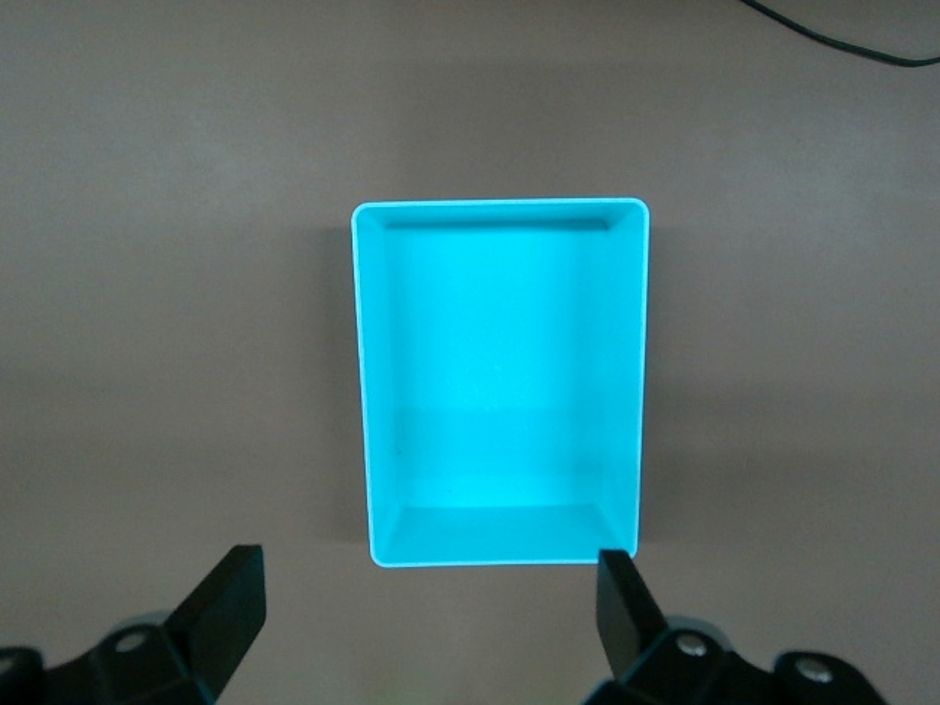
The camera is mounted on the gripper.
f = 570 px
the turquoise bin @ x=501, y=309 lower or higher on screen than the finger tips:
Higher.
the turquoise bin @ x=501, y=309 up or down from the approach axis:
Up.
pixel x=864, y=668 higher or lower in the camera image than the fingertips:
Lower.
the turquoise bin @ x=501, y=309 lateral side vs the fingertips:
Right.
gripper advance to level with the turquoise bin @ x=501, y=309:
16.1 inches.
